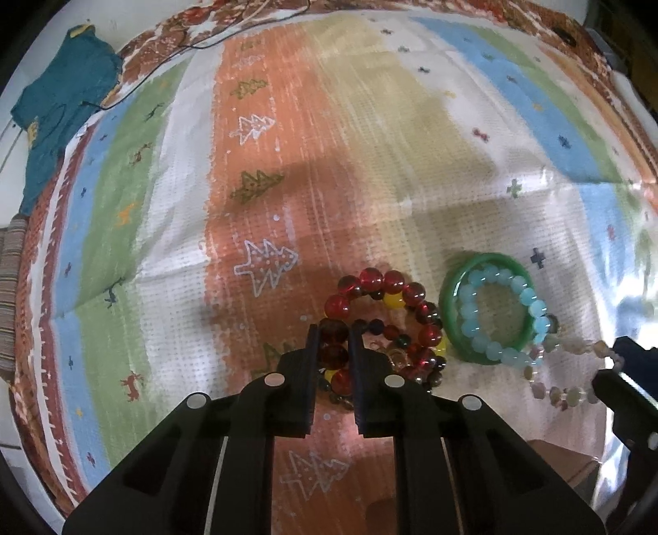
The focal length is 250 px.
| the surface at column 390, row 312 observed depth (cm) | 14.6 |
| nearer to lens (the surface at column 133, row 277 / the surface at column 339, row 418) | surface at column 339, row 418 |
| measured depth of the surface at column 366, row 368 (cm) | 8.5 |
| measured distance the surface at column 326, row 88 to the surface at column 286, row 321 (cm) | 21.2 |
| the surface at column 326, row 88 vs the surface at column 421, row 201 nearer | surface at column 421, row 201 |
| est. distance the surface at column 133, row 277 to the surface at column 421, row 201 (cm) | 22.6 |
